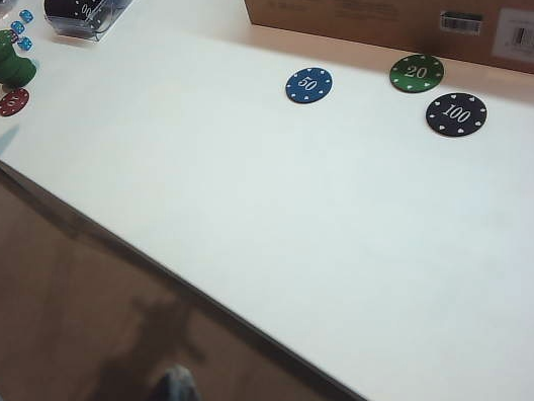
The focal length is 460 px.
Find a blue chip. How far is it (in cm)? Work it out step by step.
Pixel: (308, 85)
Edges: (285, 85), (332, 85)
Apparent size = 332 - 285 = 47 px
Physical size ≈ 3.9 cm
Depth = focal length × physical size / apparent size = 460 × 3.9 / 47 = 38.2 cm
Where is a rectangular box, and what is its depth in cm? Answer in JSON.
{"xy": [396, 1], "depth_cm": 34.4}
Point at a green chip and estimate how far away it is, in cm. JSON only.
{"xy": [417, 73], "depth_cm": 35.6}
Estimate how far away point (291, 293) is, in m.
0.30
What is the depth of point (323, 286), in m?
0.29
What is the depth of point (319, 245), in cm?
30.8
